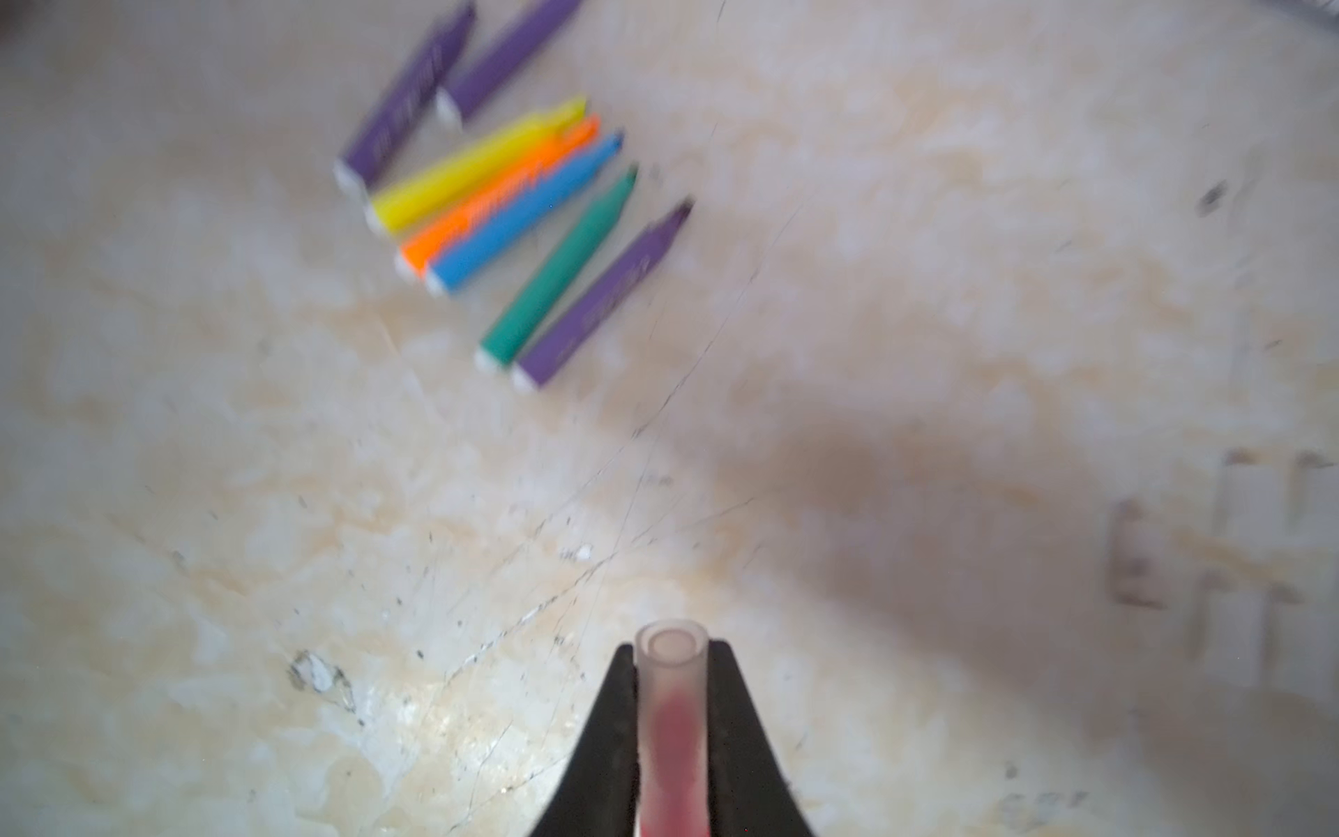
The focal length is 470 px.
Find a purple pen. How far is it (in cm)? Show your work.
Location: (546, 356)
Edge pixels: (516, 387), (692, 204)
Apparent size = √((692 - 516)² + (387 - 204)²) = 254 px
Real size ≈ 12.8 cm
Distance from the camera = focal length · real size / apparent size = 470 · 12.8 / 254 = 23.7 cm
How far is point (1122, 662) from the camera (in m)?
0.21
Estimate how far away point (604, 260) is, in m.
0.25
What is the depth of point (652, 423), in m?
0.23
